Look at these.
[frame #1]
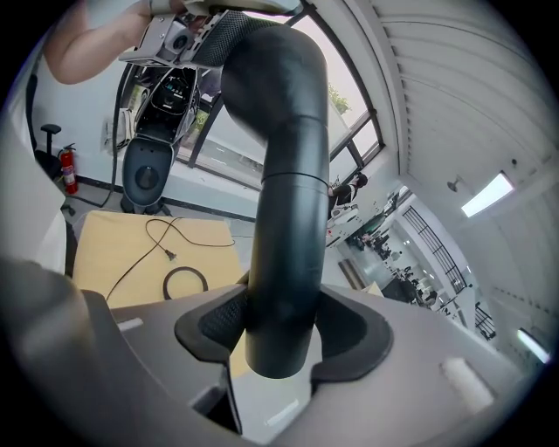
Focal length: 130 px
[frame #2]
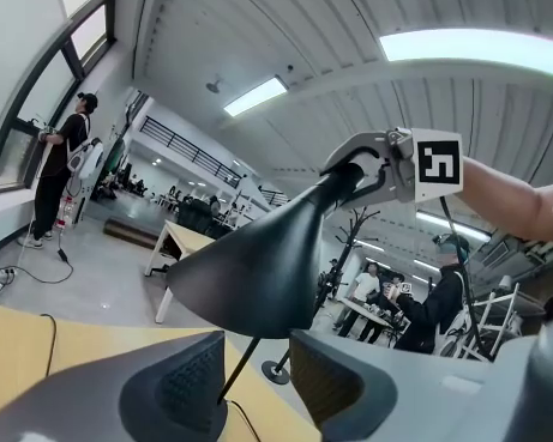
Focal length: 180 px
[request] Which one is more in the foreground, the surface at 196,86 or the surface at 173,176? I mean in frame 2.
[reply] Should be the surface at 196,86.
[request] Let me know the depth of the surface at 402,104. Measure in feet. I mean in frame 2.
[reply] 5 ft from the camera.
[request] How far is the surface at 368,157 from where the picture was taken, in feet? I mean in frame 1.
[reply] The camera is 7 ft from the surface at 368,157.
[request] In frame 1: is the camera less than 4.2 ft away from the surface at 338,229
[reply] no
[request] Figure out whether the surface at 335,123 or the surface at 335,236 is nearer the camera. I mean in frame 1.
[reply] That would be the surface at 335,123.
